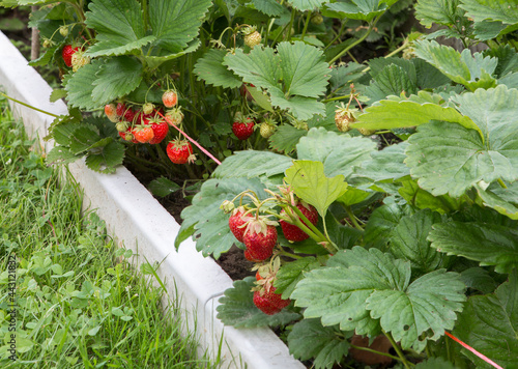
Physically, the serrated green leaf at x=409, y=114 is about nine centimetres in length.
The cluster of strawberries at x=266, y=245 is roughly six centimetres across.
The camera is separated from the pink stem at x=190, y=139 by ninety-three centimetres.
Edge to edge, the ripe red strawberry at x=260, y=238 spans three centimetres.
The cluster of strawberries at x=266, y=245 sits seventy-six centimetres from the camera.
